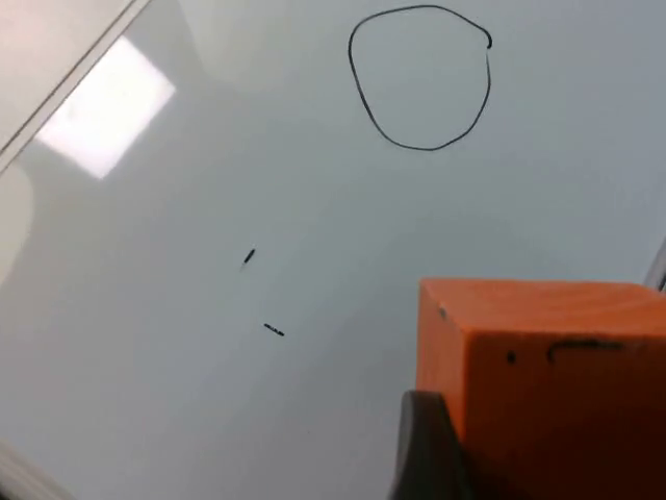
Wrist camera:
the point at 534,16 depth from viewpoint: 16.1 in
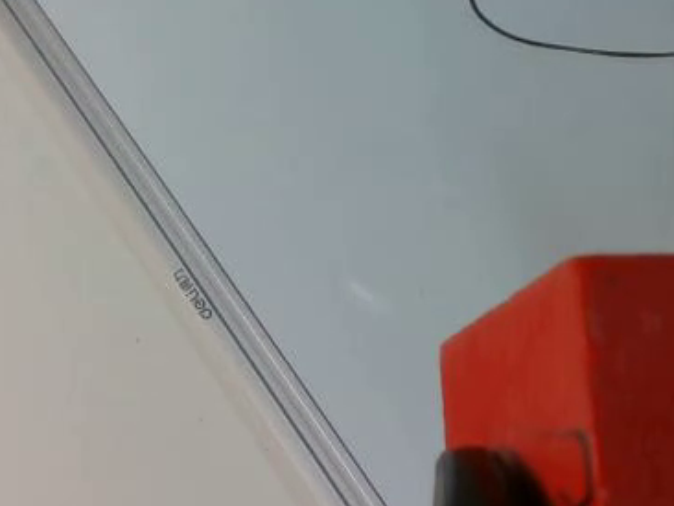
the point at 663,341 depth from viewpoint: 4.0 in
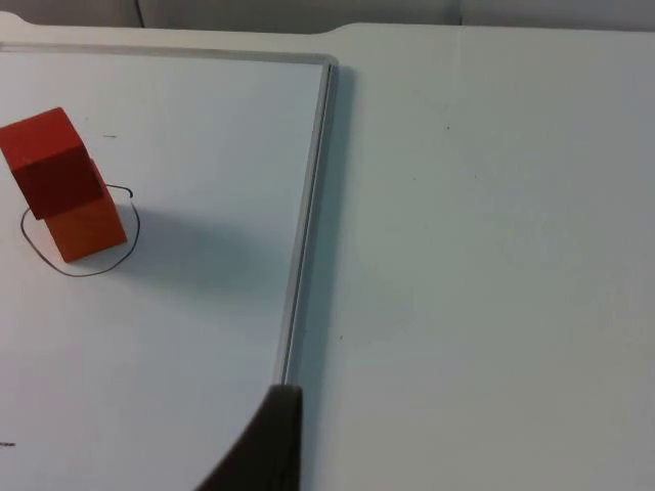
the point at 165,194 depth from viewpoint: 20.9 in
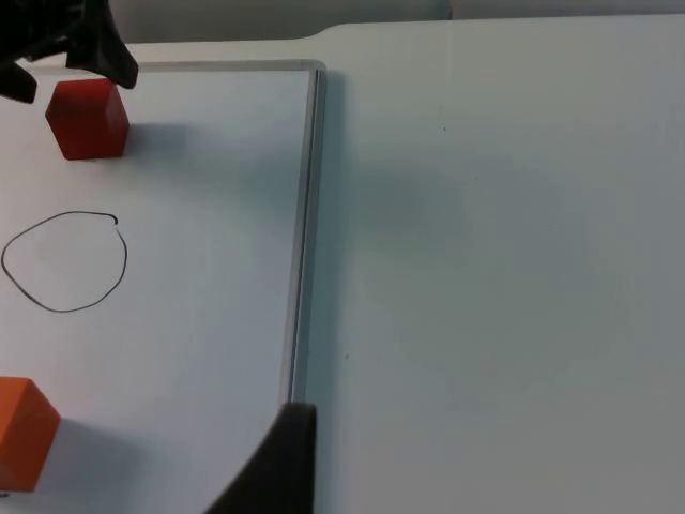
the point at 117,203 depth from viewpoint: 21.3 in
